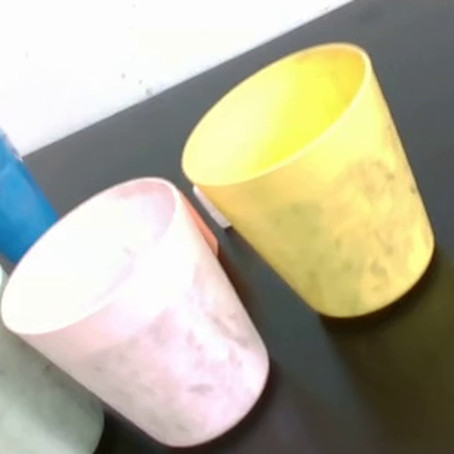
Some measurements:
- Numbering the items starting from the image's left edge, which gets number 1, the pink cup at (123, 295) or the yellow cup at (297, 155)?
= the pink cup
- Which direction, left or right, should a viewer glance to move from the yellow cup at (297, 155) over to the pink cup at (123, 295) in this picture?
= left
